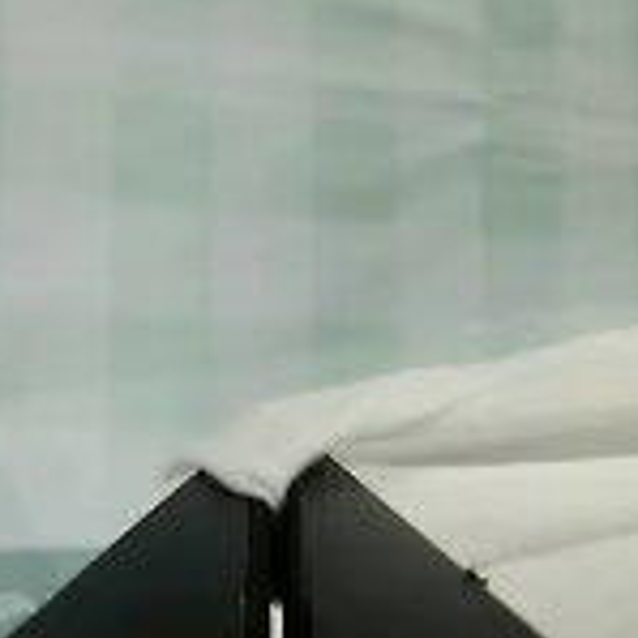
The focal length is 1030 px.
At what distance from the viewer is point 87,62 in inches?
14.30

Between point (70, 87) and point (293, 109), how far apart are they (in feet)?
0.28

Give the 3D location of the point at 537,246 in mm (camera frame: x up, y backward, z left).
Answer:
(30, -427, -90)

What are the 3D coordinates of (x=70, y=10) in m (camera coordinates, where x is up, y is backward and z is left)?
(0.110, -0.362, 0.088)

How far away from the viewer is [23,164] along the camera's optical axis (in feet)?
1.16

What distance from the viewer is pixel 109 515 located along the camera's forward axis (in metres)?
0.35

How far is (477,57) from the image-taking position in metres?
0.42

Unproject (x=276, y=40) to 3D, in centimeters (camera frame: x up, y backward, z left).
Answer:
(10.6, -39.1, 1.6)

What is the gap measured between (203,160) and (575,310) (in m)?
0.17

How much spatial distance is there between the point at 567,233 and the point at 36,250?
8.53 inches

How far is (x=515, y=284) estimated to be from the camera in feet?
1.39

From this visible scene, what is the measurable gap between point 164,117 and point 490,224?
13.9 cm

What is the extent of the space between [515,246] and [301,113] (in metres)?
0.10

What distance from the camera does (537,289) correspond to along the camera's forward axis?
1.399 ft

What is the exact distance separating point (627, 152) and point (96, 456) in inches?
10.19

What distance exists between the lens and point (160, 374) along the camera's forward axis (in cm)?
36.5

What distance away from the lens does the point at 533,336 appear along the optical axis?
0.42 metres

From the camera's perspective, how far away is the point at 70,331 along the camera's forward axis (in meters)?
0.35
